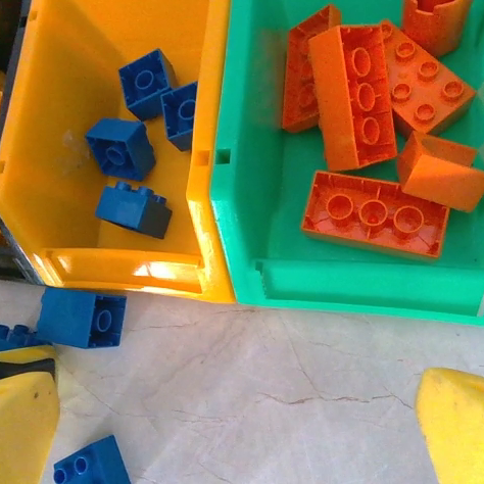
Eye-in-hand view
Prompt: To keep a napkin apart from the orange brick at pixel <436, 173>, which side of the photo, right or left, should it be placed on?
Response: Left

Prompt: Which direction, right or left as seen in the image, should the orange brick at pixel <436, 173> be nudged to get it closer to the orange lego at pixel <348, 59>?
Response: Left

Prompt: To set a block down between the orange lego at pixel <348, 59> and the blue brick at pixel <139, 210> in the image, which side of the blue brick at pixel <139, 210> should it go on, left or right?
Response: Right

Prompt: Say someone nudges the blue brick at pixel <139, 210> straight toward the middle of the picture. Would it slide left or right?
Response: Right

